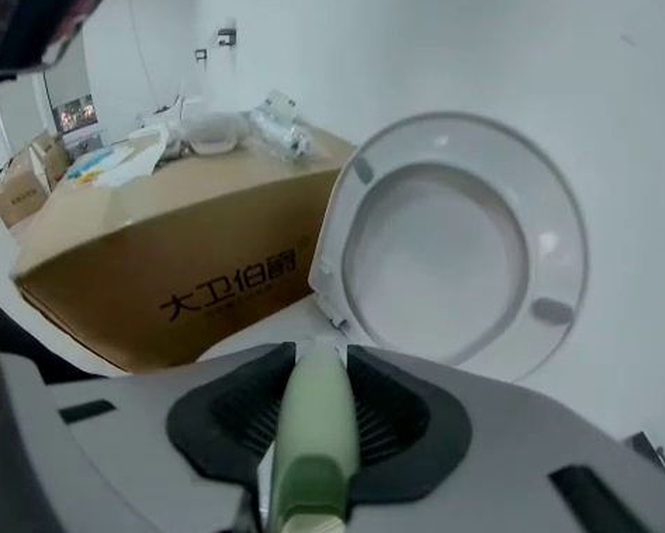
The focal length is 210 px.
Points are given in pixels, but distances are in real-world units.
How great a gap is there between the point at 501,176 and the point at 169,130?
657mm

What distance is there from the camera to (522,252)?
0.160 meters

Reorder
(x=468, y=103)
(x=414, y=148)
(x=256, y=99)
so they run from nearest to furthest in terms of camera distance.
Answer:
(x=414, y=148) → (x=468, y=103) → (x=256, y=99)

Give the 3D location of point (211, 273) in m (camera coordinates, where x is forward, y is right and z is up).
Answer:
(0.391, -0.242, -0.018)

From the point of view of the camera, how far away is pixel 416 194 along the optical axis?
9.29 inches

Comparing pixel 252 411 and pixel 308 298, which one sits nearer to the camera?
pixel 252 411

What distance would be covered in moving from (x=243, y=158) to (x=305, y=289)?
15.61 inches

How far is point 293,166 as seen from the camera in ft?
1.320

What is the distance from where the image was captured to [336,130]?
565 mm

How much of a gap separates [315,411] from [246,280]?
1.407 ft

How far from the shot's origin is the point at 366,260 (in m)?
0.332

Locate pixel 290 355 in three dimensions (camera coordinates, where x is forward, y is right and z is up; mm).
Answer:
(106, -21, -46)

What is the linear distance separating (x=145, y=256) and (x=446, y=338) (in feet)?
1.528

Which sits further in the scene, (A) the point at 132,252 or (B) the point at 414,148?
(A) the point at 132,252

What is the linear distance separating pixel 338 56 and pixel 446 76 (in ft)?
1.128

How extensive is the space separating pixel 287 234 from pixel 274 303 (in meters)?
0.223

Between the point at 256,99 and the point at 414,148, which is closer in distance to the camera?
the point at 414,148

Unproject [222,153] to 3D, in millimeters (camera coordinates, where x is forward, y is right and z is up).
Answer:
(430, -264, 267)

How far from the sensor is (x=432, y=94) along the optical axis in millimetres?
331

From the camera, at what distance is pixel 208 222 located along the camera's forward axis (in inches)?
12.63

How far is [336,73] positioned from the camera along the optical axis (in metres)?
0.474

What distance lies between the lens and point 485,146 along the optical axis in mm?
155

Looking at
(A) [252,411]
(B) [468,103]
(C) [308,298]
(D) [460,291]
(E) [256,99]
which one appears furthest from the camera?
(E) [256,99]
